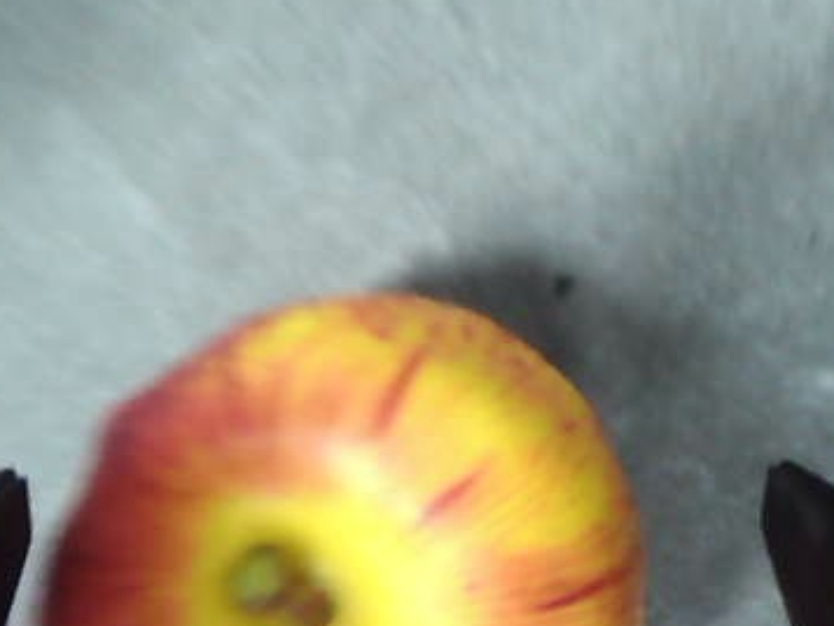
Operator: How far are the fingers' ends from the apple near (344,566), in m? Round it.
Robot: 0.02 meters
